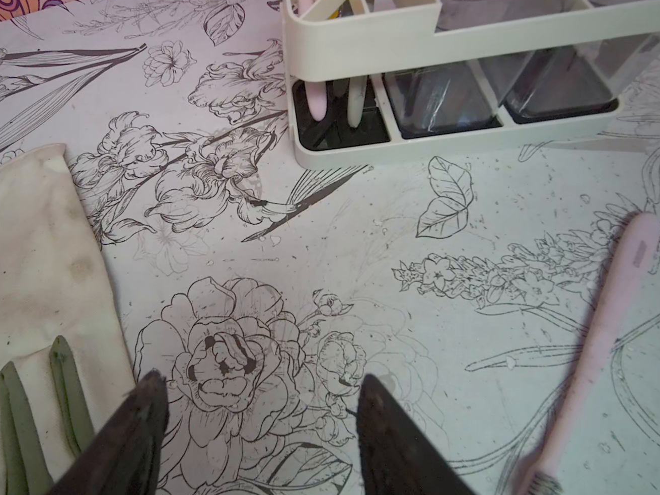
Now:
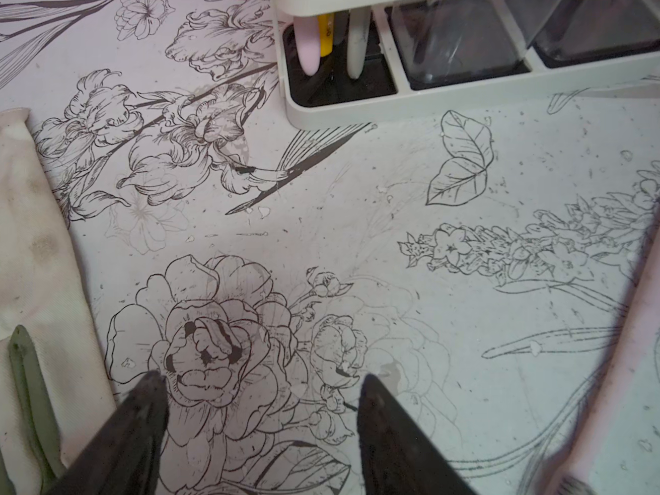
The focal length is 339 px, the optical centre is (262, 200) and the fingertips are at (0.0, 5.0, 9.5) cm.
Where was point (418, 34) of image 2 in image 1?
[408, 92]
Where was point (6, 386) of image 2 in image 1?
[47, 390]
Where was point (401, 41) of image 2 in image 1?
[393, 97]
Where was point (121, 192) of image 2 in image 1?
[148, 220]
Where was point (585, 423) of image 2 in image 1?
[553, 428]
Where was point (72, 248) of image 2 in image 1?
[105, 268]
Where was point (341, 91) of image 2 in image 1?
[342, 137]
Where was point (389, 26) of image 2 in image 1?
[383, 84]
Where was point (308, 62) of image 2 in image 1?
[315, 112]
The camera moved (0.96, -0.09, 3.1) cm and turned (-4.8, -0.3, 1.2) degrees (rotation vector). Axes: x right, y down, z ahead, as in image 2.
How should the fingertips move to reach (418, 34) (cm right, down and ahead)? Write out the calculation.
Same point in image 1: (408, 92)
Lens distortion: small, but non-square pixels can throw off triangulation
Estimated depth ≈ 20.9 cm
Right of the camera ≈ 9.7 cm
Down from the camera ≈ -9.6 cm
From the fingertips = (right, down, depth) - fingertips = (9.7, -9.6, 20.9) - (0.0, 5.0, 9.5) = (9.7, -14.6, 11.4) cm
If I closed now, would that point be between the fingertips? no
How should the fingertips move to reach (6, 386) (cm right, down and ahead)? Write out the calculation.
Same point in image 1: (47, 390)
Lens distortion: small
With the camera's turn undone = (47, 390) rotated by (4.8, 0.3, -1.2) degrees = (62, 358)
Disparity in x = 62 - 6 = 56 px
Pixels from centre = 62 - 262 = -200 px
Depth = (focal length × move right - pixels from centre × move ahead) / disparity = (339 × 0.96 - (-200) × 3.1) / 56 = (325.44 - (-620)) / 56 = 945.44 / 56 = 16.9 cm
Right of the camera ≈ -12.7 cm
Down from the camera ≈ 8.7 cm
From the fingertips = (right, down, depth) - fingertips = (-12.7, 8.7, 16.9) - (0.0, 5.0, 9.5) = (-12.7, 3.7, 7.4) cm
If I closed now, would that point be between the fingertips? no
